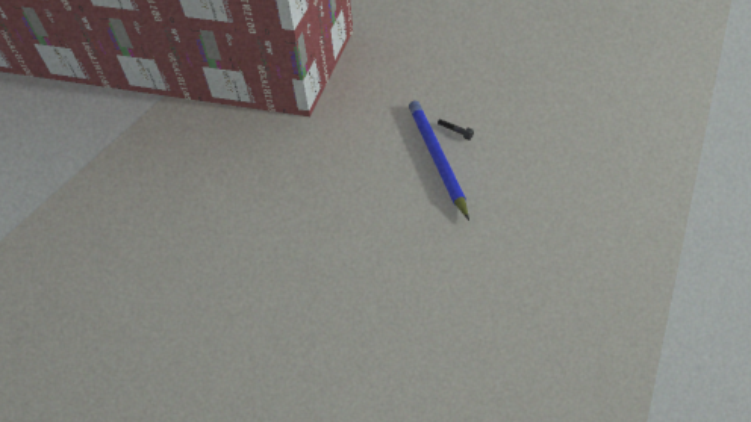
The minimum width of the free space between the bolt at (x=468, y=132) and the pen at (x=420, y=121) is 5 mm.
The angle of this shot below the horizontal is 50°.
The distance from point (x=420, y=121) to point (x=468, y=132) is 30 mm.
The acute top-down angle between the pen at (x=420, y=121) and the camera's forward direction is 11°.
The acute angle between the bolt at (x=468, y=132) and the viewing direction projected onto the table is 51°.
